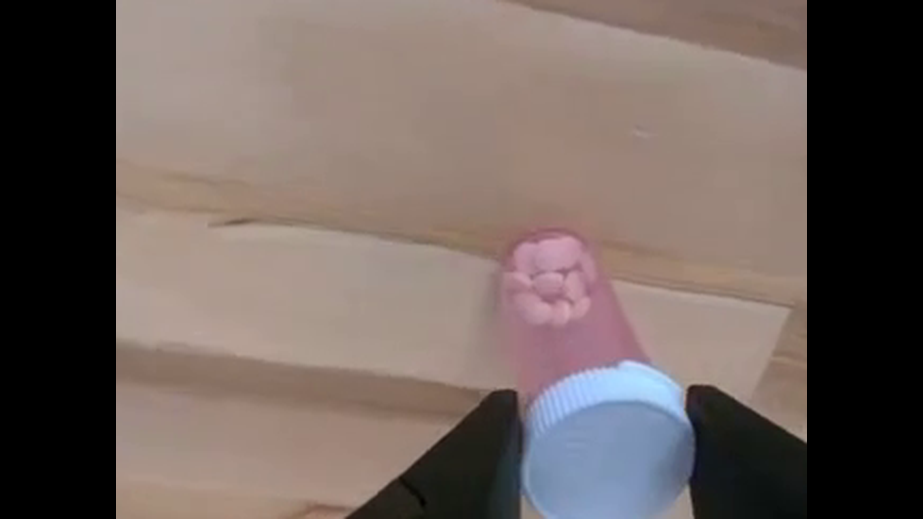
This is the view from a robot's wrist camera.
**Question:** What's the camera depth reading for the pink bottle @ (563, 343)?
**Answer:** around 4.6 in

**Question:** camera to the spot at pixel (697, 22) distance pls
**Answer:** around 5.2 in

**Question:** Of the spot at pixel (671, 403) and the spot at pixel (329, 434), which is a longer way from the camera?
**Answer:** the spot at pixel (329, 434)

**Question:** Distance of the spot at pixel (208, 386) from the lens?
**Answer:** around 6.8 in

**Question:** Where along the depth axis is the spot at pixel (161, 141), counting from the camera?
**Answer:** around 5.7 in

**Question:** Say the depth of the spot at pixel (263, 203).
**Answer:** around 5.9 in

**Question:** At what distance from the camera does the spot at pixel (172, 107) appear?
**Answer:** around 5.6 in

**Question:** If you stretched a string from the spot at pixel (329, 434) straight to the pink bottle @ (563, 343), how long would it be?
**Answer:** around 3.4 in

